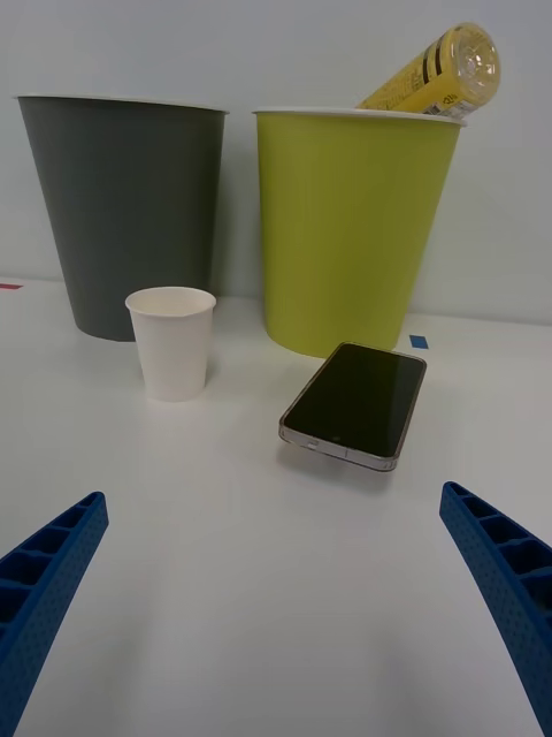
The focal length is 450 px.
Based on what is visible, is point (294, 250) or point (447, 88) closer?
point (447, 88)

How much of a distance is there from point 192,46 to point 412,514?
52.2 cm

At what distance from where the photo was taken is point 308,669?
0.651 ft

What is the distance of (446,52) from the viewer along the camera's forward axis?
1.128ft

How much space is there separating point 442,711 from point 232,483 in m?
0.166

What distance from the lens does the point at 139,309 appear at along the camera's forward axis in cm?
37.5

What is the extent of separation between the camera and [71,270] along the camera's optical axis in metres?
0.461

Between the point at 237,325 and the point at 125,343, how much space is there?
0.135 m

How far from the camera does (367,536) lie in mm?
268

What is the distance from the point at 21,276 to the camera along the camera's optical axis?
0.672 metres

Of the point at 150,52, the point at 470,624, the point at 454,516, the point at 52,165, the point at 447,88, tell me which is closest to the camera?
the point at 454,516

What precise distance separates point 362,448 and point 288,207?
0.247 meters

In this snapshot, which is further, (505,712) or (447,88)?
(447,88)

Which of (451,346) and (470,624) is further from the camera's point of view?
(451,346)

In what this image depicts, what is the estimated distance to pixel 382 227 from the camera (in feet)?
1.343

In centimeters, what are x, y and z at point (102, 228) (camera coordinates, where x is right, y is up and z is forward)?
(-16.0, 13.2, 42.0)

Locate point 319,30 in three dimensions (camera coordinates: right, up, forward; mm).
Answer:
(47, 358, 472)

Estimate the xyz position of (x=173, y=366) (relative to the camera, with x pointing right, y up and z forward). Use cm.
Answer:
(-8.2, 0.2, 36.7)

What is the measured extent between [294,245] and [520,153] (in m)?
0.303

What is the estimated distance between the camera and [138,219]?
1.377 ft

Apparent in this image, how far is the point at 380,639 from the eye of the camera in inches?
8.36

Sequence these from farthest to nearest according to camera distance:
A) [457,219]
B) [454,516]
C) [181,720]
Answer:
[457,219]
[181,720]
[454,516]

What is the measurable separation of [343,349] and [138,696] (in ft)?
0.970
